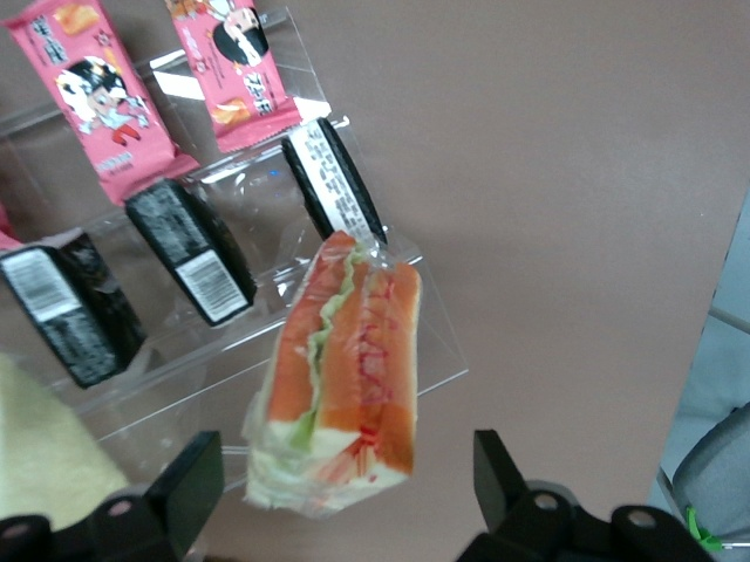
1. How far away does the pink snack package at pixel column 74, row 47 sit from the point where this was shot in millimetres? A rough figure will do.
253
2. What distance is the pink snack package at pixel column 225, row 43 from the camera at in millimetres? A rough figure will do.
266
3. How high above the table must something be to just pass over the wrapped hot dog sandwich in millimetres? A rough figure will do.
260
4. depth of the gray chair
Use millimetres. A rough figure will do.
891
